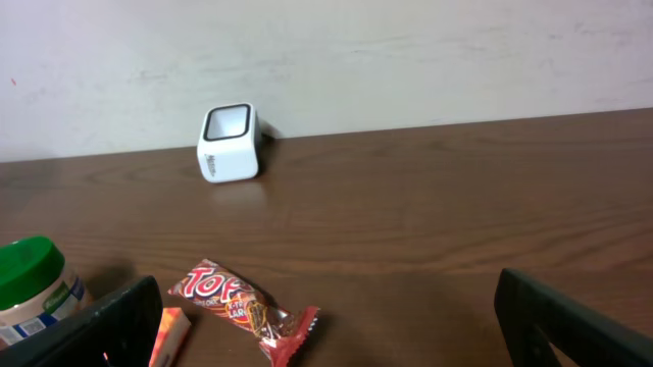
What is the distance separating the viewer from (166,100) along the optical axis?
610mm

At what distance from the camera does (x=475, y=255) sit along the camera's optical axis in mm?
309

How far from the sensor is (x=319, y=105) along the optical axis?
575 millimetres

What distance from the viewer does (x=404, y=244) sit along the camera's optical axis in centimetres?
33.5

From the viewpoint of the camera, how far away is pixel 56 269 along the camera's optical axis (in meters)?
0.28

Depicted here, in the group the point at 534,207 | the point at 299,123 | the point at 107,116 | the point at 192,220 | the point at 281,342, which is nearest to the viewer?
the point at 281,342

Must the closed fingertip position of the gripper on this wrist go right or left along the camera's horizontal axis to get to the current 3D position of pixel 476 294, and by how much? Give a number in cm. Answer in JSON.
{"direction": "right", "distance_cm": 12.8}

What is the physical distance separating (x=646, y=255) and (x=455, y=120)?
325 millimetres

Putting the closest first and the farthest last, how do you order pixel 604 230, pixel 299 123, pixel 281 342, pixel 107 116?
1. pixel 281 342
2. pixel 604 230
3. pixel 299 123
4. pixel 107 116

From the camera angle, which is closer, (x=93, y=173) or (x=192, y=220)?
(x=192, y=220)

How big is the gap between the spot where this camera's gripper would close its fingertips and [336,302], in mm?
206

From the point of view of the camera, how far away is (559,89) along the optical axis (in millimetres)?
510

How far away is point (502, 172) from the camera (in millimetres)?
414

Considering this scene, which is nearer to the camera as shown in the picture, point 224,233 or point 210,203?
point 224,233

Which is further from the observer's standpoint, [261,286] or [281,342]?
[261,286]

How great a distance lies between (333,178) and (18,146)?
2.346ft

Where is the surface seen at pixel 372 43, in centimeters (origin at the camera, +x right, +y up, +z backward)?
(7.7, 21.6, -51.3)

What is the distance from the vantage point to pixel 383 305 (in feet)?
0.91

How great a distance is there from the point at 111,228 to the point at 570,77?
0.70 meters

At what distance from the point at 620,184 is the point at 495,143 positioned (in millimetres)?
154

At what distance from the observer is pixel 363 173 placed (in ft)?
1.51

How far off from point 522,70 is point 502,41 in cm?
5.8

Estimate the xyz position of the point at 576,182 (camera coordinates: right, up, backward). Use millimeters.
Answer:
(291, -1, -377)

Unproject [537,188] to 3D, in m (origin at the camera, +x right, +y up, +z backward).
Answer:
(0.246, -0.007, -0.378)

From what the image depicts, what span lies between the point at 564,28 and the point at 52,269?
671mm

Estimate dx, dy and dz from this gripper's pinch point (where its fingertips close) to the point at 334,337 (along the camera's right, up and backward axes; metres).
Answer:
(0.009, -0.088, -0.165)

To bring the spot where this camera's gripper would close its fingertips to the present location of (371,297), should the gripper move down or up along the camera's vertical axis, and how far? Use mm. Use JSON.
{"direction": "down", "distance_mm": 65}
